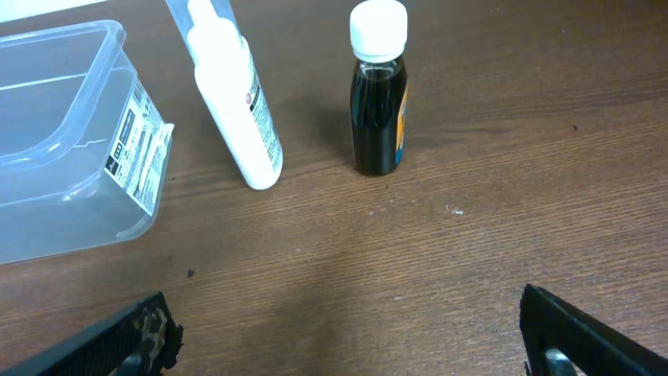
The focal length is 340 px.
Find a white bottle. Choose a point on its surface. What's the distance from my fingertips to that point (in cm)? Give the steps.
Where the fingertips would meet: pixel (330, 311), depth ≈ 9.5 cm
White bottle: pixel (225, 74), depth ≈ 18.3 cm
Ahead = object depth - fingertip depth = 18.3 - 9.5 = 8.8 cm
Right of the fingertips ≈ -5.7 cm
Down from the fingertips ≈ -9.6 cm
Straight-line distance = sqrt(ahead^2 + right^2 + down^2) = sqrt(8.8^2 + (-5.7)^2 + (-9.6)^2) = 14.2 cm
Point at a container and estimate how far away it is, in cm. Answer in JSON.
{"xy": [87, 134], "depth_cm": 19.1}
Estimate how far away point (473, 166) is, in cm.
24.6
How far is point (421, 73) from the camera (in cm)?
31.5
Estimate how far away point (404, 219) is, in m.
0.227
